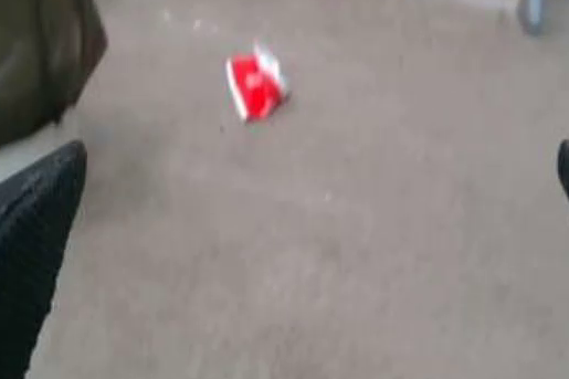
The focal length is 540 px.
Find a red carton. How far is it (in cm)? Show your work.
Location: (255, 82)
Edge pixels: (231, 94), (282, 72)
Size in the image = √((282 - 231)² + (94 - 72)²) = 56 px
Physical size ≈ 9.7 cm
Distance = focal length · physical size / size in the image = 540 · 9.7 / 56 = 93.5 cm
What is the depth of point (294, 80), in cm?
105.1
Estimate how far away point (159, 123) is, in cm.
89.4
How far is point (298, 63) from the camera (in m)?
1.107
